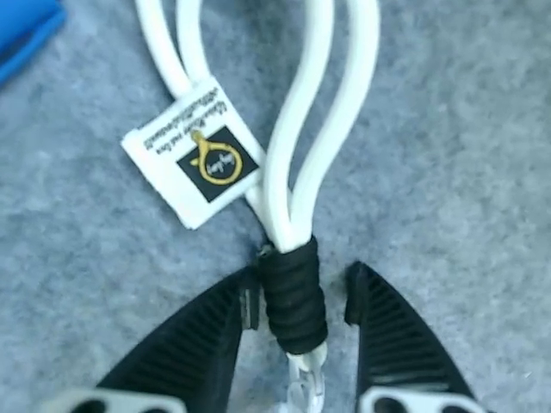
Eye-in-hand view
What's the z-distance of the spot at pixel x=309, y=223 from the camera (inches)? Its depth is about 4.9 inches.
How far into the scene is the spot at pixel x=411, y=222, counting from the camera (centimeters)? Estimated at 14.6 centimeters.
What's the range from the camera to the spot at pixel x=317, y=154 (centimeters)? It's roughly 11.5 centimeters from the lens.
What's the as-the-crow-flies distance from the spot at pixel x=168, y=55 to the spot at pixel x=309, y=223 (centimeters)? It comes to 6.5 centimeters.
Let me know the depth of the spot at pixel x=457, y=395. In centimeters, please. The camera is 8.0 centimeters from the spot at pixel x=457, y=395.
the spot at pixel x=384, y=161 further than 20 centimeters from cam Nope.
